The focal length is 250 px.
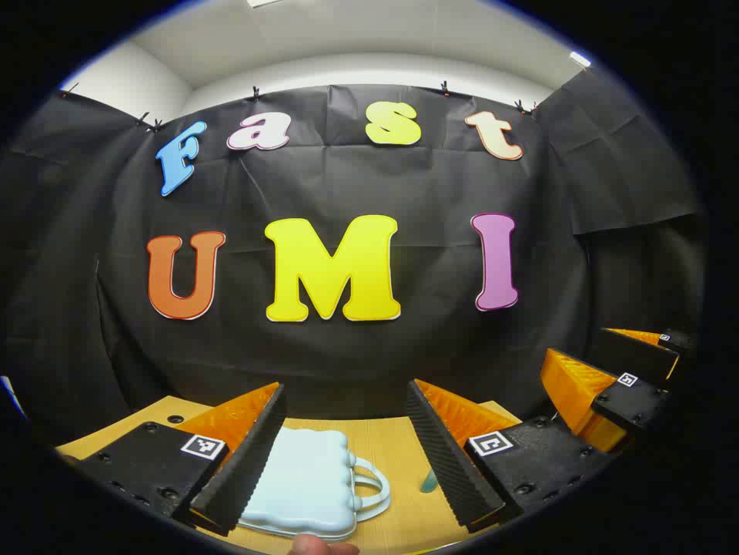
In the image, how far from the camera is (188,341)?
20.25 inches

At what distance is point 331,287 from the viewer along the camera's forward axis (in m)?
0.55

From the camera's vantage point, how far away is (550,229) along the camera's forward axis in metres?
0.62

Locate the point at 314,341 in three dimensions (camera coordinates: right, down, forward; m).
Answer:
(-0.129, 0.173, 0.548)

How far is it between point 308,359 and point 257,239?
35.8 cm

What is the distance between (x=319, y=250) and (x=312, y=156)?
30.3cm

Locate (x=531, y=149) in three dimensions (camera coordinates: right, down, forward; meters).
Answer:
(0.618, -0.539, 0.634)

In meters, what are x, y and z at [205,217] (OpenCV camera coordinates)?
(-0.443, -0.188, 0.536)

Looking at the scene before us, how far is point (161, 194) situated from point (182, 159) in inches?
5.96

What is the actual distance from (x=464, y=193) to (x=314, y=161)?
16.42 inches

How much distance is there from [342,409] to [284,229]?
549 millimetres

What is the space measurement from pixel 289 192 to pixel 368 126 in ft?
1.09

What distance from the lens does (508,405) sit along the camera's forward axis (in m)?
0.60

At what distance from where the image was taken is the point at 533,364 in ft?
1.95

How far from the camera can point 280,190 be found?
55.9cm

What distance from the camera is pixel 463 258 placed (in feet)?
1.90

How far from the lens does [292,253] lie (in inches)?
21.74

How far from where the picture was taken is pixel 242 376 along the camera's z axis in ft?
1.74
